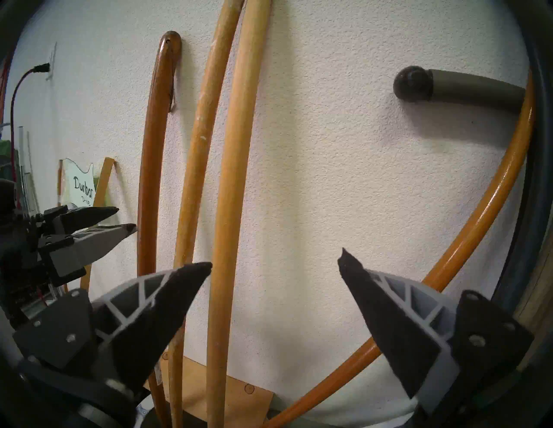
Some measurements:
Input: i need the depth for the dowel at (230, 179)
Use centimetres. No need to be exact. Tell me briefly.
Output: It's 24 cm away.
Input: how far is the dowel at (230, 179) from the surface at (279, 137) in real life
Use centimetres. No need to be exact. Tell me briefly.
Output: Approximately 10 cm.
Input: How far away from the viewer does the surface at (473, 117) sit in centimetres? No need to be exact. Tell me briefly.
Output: 20 cm.
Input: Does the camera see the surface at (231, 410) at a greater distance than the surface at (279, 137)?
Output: yes
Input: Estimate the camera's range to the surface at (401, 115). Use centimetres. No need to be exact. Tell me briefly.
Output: It's 23 cm away.
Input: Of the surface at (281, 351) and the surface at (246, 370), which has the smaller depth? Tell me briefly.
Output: It's the surface at (281, 351).
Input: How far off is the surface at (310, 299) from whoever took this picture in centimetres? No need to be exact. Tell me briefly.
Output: I'd estimate 36 cm.
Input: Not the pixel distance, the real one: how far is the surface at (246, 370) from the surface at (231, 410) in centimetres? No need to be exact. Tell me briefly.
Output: roughly 11 cm
